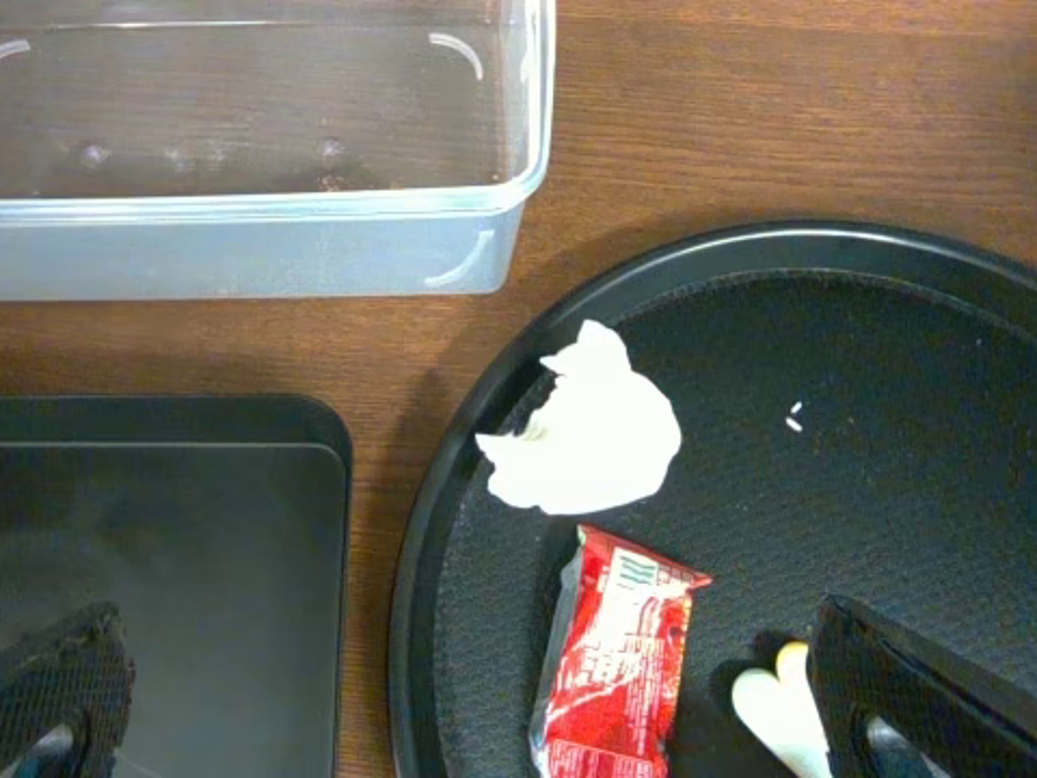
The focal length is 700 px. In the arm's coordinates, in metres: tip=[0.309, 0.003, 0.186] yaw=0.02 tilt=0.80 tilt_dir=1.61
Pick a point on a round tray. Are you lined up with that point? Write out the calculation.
Round tray: at (992, 435)
Spot straight below the gripper: (481, 640)
Gap right in the picture ≈ 0.221 m
Gap up in the picture ≈ 0.086 m
Picture right, in the arm's axes = (cos(yaw), sin(yaw)) = (cos(0.02), sin(0.02)) = (1.000, 0.020)
Picture up, in the arm's axes = (-sin(yaw), cos(yaw)) = (-0.020, 1.000)
Move = gap right * picture right + gap up * picture up = 0.221 * (1.000, 0.020) + 0.086 * (-0.020, 1.000) = (0.219, 0.090) m
New position = tip + move = (0.309, 0.003) + (0.219, 0.090) = (0.528, 0.093) m
Length of the move = sqrt(0.219^2 + 0.090^2) = 0.237 m
Lined up (within 0.02 m)? 0.237 >= 0.02, so no
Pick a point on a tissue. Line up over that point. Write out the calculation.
Tissue: at (593, 422)
Spot straight below the gripper: (481, 640)
Gap right in the picture ≈ 0.041 m
Gap up in the picture ≈ 0.075 m
Picture right, in the arm's axes = (cos(yaw), sin(yaw)) = (cos(0.02), sin(0.02)) = (1.000, 0.020)
Picture up, in the arm's axes = (-sin(yaw), cos(yaw)) = (-0.020, 1.000)
Move = gap right * picture right + gap up * picture up = 0.041 * (1.000, 0.020) + 0.075 * (-0.020, 1.000) = (0.040, 0.076) m
New position = tip + move = (0.309, 0.003) + (0.040, 0.076) = (0.349, 0.079) m
Length of the move = sqrt(0.040^2 + 0.076^2) = 0.086 m
Lined up already (within 0.02 m)? 0.086 >= 0.02, so no
